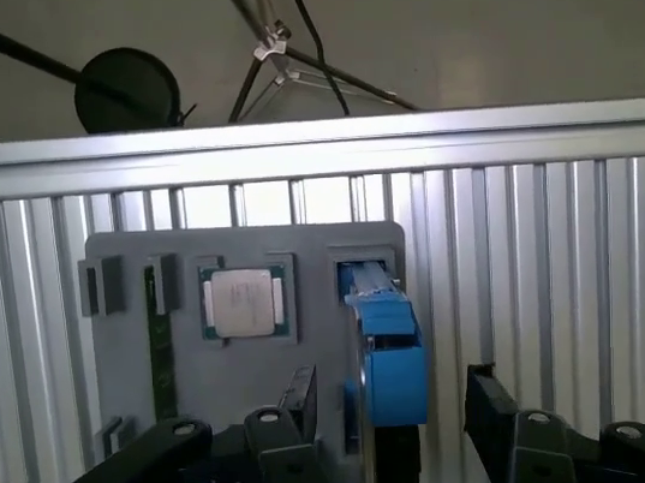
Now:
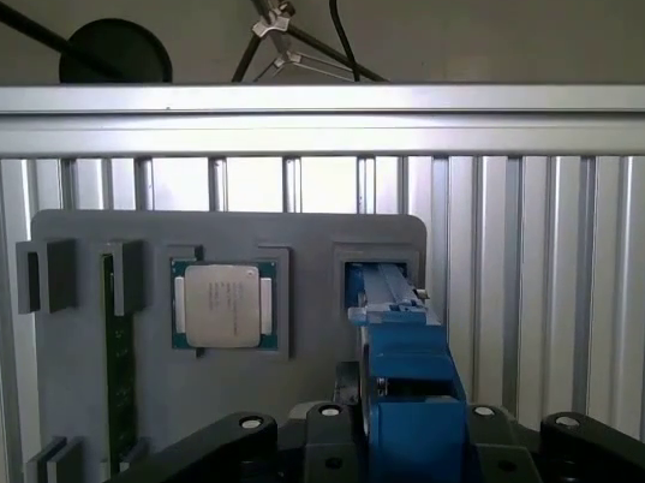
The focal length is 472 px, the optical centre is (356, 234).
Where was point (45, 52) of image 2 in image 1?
[60, 84]
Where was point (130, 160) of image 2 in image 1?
[165, 190]
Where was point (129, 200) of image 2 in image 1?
[166, 221]
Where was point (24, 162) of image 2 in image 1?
[81, 197]
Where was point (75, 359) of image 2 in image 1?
[126, 352]
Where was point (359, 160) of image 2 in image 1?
[351, 178]
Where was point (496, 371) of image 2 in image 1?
[469, 347]
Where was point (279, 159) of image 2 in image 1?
[285, 182]
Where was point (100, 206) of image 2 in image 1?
[143, 227]
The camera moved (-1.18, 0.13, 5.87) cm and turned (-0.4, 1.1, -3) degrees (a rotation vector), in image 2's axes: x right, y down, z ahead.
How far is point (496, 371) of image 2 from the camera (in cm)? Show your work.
In image 1: (469, 347)
Lens distortion: small
Without the rotation = (469, 347) rotated by (0.4, -1.1, 3) degrees = (453, 349)
Parallax in x = 453 − 496 = -43 px
Pixels from centre = 453 − 356 = 97 px
Depth = (focal length × move right − pixels from centre × move ahead) / parallax = (472 × (-1.18) − 97 × 5.87) / (-43) = (-556.96 − 569.39) / (-43) = -1126.35 / (-43) = 26.2 cm
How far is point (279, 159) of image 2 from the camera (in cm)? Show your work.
In image 1: (285, 182)
Lens distortion: small
Without the rotation = (285, 182) rotated by (0.4, -1.1, 3) degrees = (279, 175)
Parallax in y = 175 − 159 = 16 px
Pixels from centre = 175 − 234 = -59 px
Depth = (focal length × move down − pixels from centre × move ahead) / parallax = (472 × 0.13 − (-59) × 5.87) / 16 = (61.36 − (-346.33)) / 16 = 407.69 / 16 = 25.5 cm
